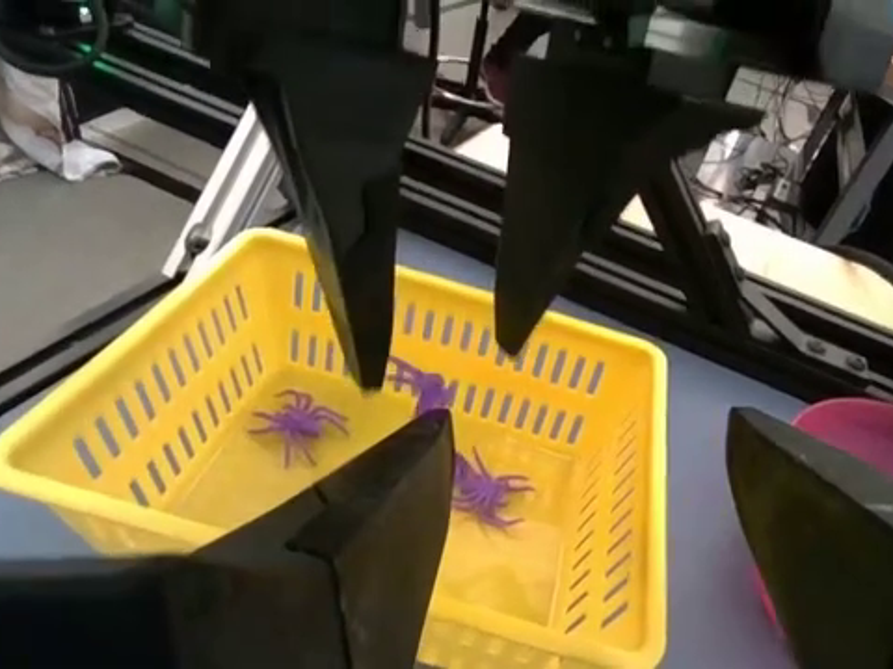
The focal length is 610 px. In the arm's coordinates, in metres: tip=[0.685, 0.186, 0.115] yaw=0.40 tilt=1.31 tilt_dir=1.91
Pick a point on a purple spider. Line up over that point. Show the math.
Purple spider: pixel (300, 420)
Going straight down, the gripper lands: below the picture
Error right in the picture: about -0.075 m
Error up in the picture: about 0.079 m
Picture right, in the arm's axes = (cos(yaw), sin(yaw)) = (cos(0.40), sin(0.40)) = (0.921, 0.389)
Picture up, in the arm's axes = (-sin(yaw), cos(yaw)) = (-0.389, 0.921)
Move = error right * picture right + error up * picture up = -0.075 * (0.921, 0.389) + 0.079 * (-0.389, 0.921) = (-0.100, 0.044) m
Target = tip + move = (0.685, 0.186) + (-0.100, 0.044) = (0.585, 0.230) m
Distance to move = sqrt((-0.100)^2 + 0.044^2) = 0.109 m
Lined up to begin with (within 0.02 m)? 0.109 >= 0.02, so no
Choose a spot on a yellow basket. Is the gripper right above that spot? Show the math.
Yellow basket: pixel (134, 452)
Going straight down, the gripper lands: below the picture
Error right in the picture: about -0.109 m
Error up in the picture: about 0.038 m
Picture right, in the arm's axes = (cos(yaw), sin(yaw)) = (cos(0.40), sin(0.40)) = (0.921, 0.389)
Picture up, in the arm's axes = (-sin(yaw), cos(yaw)) = (-0.389, 0.921)
Move = error right * picture right + error up * picture up = -0.109 * (0.921, 0.389) + 0.038 * (-0.389, 0.921) = (-0.115, -0.007) m
Target = tip + move = (0.685, 0.186) + (-0.115, -0.007) = (0.570, 0.179) m
Distance to move = sqrt((-0.115)^2 + (-0.007)^2) = 0.115 m
Lined up (within 0.02 m)? 0.115 >= 0.02, so no
